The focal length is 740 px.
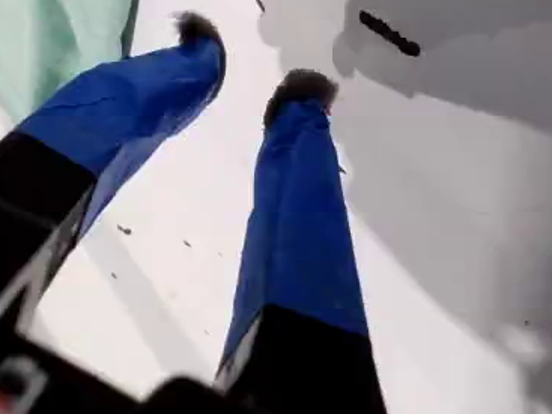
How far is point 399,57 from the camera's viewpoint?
6.48 inches

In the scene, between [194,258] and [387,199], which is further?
[194,258]

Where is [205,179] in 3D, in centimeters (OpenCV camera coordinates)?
(-2.3, -0.9, 24.4)

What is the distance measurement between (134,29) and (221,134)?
5.1 centimetres

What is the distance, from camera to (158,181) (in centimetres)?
26.7

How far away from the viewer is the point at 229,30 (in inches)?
8.13

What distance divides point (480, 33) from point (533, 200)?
0.117 feet

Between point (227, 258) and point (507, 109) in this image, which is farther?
point (227, 258)

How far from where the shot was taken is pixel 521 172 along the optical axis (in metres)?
0.152

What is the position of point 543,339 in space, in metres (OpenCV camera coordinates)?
(0.058, 0.028, 0.163)

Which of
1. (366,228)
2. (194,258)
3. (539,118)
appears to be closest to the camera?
(539,118)

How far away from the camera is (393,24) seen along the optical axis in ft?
0.533

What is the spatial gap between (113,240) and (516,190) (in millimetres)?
201

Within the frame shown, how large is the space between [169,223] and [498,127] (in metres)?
0.150

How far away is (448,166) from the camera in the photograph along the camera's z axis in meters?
0.165

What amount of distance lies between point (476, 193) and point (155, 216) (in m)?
0.147

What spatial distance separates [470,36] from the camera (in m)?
0.149

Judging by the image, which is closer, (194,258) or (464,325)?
(464,325)

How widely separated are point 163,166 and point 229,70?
6.2cm

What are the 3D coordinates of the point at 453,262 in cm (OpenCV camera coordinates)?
(4.2, 1.3, 17.4)

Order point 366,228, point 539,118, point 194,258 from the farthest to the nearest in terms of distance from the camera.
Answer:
1. point 194,258
2. point 366,228
3. point 539,118

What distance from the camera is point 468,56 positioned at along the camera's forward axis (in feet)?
0.496

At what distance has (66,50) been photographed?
0.276 m
